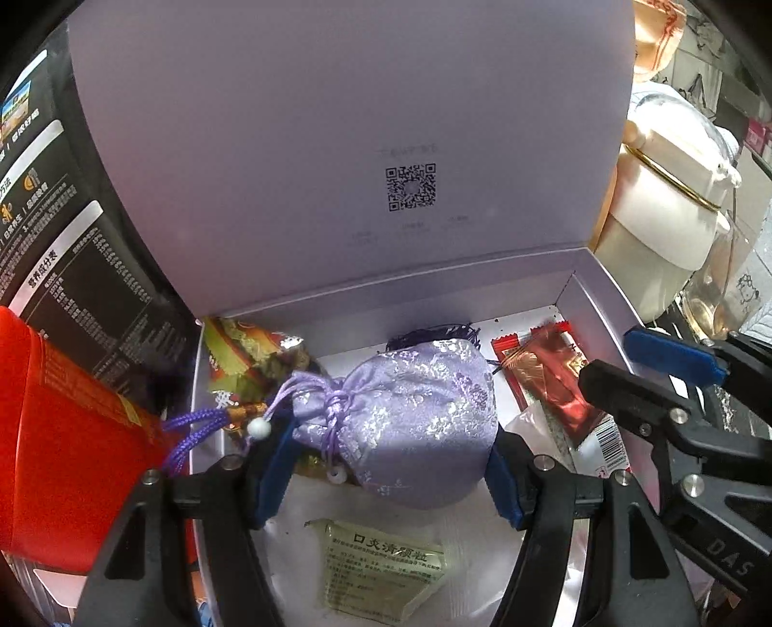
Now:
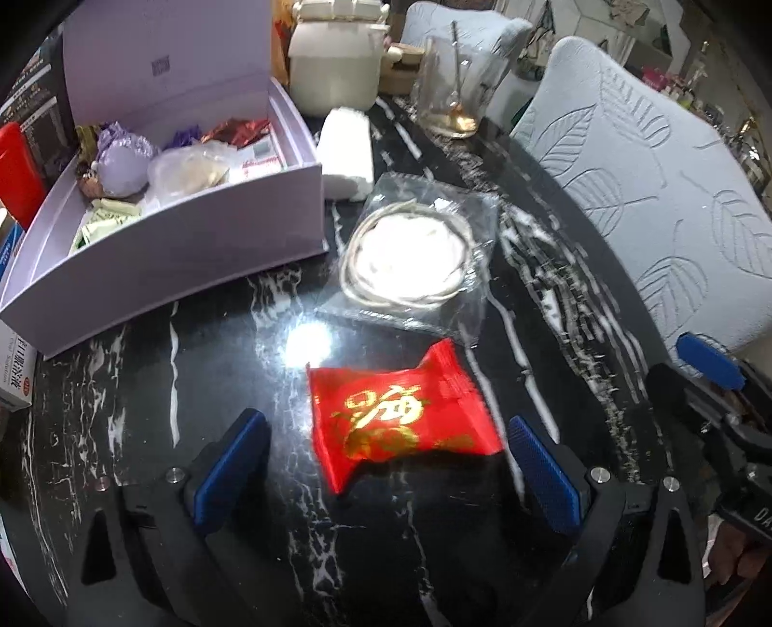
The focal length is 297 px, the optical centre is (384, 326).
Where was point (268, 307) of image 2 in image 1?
out of view
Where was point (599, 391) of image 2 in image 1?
out of view
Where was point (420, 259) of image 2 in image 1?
out of view
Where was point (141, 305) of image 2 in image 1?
out of view
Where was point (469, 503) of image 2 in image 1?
out of view
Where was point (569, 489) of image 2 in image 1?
on the gripper
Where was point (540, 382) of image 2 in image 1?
out of view
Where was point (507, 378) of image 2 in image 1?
out of view
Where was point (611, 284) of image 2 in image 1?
out of view
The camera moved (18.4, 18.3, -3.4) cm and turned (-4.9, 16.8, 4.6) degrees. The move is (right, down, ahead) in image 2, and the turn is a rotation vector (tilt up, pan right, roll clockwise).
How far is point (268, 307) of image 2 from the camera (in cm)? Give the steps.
Match in image 1: out of view, so can't triangulate
Depth by eye ≈ 14.2 cm
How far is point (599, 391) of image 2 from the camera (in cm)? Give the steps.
Match in image 1: out of view, so can't triangulate
Depth by eye ≈ 14.5 cm
